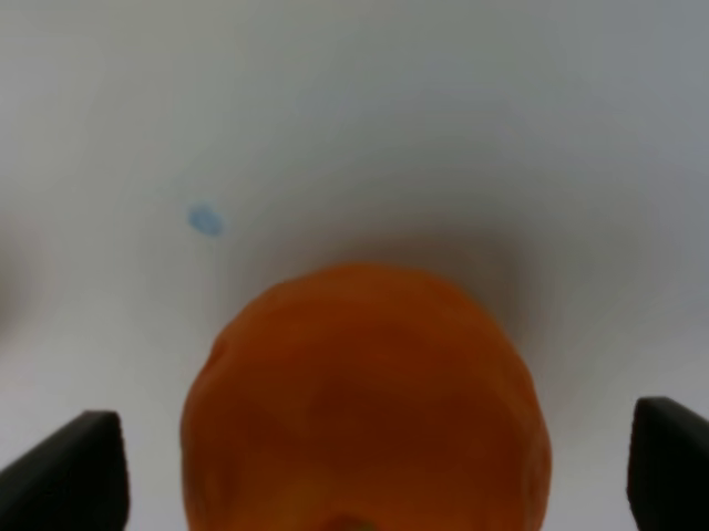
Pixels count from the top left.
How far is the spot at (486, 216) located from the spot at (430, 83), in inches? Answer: 1.3 inches.
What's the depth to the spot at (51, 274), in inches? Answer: 6.5 inches.
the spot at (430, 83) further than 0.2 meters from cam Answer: Nope.
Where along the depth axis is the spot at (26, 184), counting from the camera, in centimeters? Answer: 15.9 centimeters.
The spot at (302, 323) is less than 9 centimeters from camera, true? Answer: Nope.
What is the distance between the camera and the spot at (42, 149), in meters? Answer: 0.157 meters.
